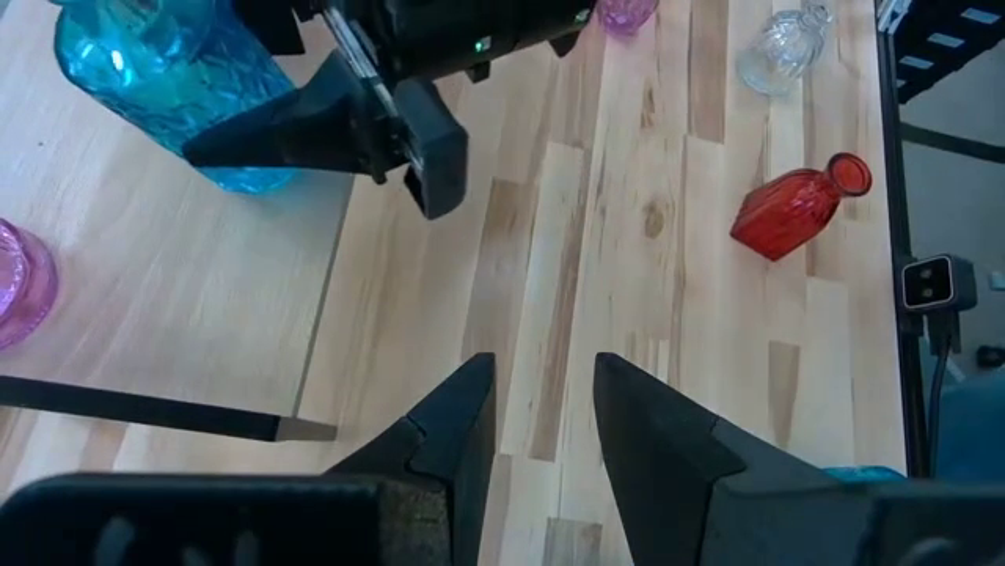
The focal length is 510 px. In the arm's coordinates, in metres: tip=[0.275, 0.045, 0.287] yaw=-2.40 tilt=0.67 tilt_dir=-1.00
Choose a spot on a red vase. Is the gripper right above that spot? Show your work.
Red vase: at (787, 211)
Where the gripper would land: (470, 432)
Error right in the picture ≈ 0.263 m
Error up in the picture ≈ 0.177 m
Picture right, in the arm's axes = (cos(yaw), sin(yaw)) = (cos(-2.40), sin(-2.40)) = (-0.737, -0.675)
Picture up, in the arm's axes = (-sin(yaw), cos(yaw)) = (0.675, -0.737)
Move = error right × picture right + error up × picture up = 0.263 × (-0.737, -0.675) + 0.177 × (0.675, -0.737) = (-0.074, -0.308) m
Target = tip + move = (0.275, 0.045) + (-0.074, -0.308) = (0.201, -0.263) m
Distance to move = √((-0.074)² + (-0.308)²) = 0.317 m
Lined up (within 0.02 m)? 0.317 ≥ 0.02, so no
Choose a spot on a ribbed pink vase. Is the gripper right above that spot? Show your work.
Ribbed pink vase: at (29, 282)
Where the gripper would land: (470, 432)
Error right in the picture ≈ -0.209 m
Error up in the picture ≈ 0.058 m
Picture right, in the arm's axes = (cos(yaw), sin(yaw)) = (cos(-2.40), sin(-2.40)) = (-0.737, -0.675)
Picture up, in the arm's axes = (-sin(yaw), cos(yaw)) = (0.675, -0.737)
Move = error right × picture right + error up × picture up = -0.209 × (-0.737, -0.675) + 0.058 × (0.675, -0.737) = (0.193, 0.098) m
Target = tip + move = (0.275, 0.045) + (0.193, 0.098) = (0.468, 0.143) m
Distance to move = √(0.193² + 0.098²) = 0.216 m
Lined up (within 0.02 m)? 0.216 ≥ 0.02, so no
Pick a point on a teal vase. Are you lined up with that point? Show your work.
Teal vase: at (165, 57)
Where the gripper would land: (470, 432)
Error right in the picture ≈ -0.125 m
Error up in the picture ≈ 0.117 m
Picture right, in the arm's axes = (cos(yaw), sin(yaw)) = (cos(-2.40), sin(-2.40)) = (-0.737, -0.675)
Picture up, in the arm's axes = (-sin(yaw), cos(yaw)) = (0.675, -0.737)
Move = error right × picture right + error up × picture up = -0.125 × (-0.737, -0.675) + 0.117 × (0.675, -0.737) = (0.171, -0.002) m
Target = tip + move = (0.275, 0.045) + (0.171, -0.002) = (0.446, 0.043) m
Distance to move = √(0.171² + (-0.002)²) = 0.171 m
Lined up (within 0.02 m)? 0.171 ≥ 0.02, so no
